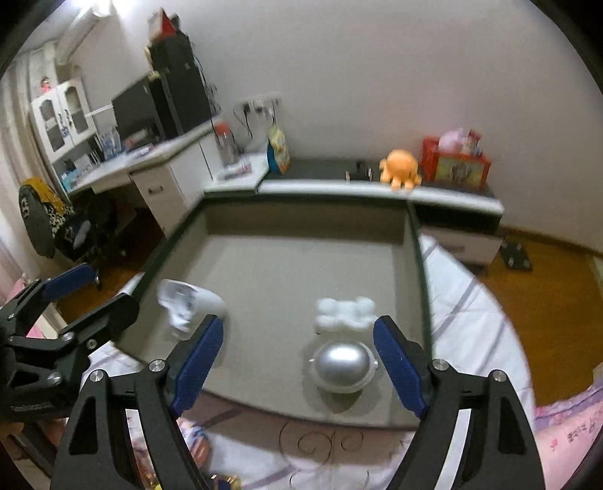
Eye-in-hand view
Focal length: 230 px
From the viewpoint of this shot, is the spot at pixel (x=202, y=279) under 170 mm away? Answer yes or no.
No.
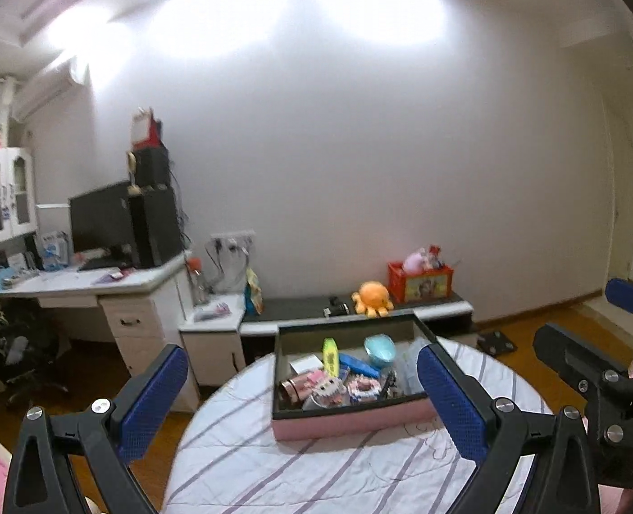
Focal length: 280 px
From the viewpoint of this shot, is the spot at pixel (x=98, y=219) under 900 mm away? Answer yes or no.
No.
